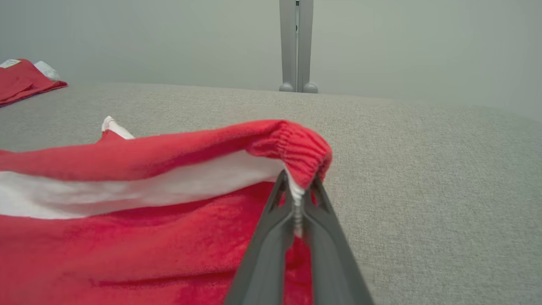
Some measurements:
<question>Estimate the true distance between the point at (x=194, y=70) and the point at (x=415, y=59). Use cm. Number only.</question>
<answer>57.9</answer>
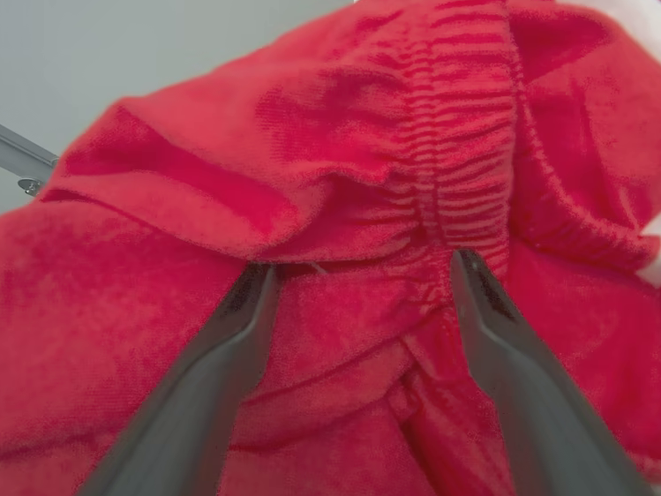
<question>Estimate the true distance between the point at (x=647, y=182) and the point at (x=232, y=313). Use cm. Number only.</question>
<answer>8.9</answer>
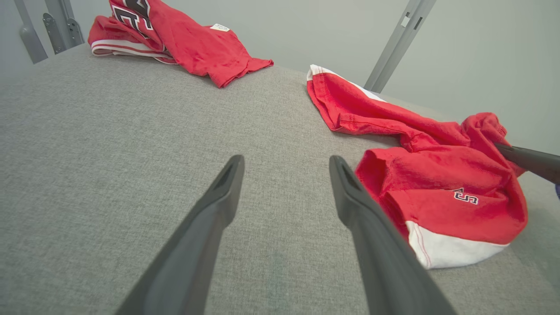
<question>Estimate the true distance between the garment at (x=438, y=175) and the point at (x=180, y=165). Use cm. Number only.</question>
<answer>24.9</answer>
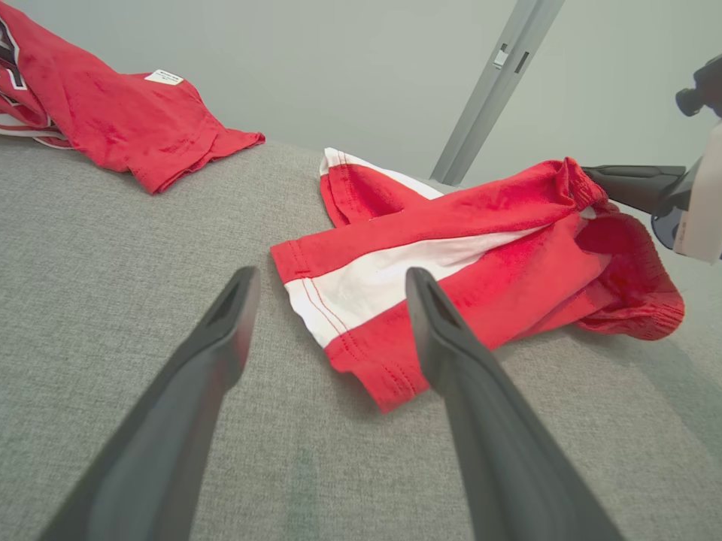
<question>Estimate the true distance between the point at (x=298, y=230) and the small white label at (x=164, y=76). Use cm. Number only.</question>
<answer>22.6</answer>
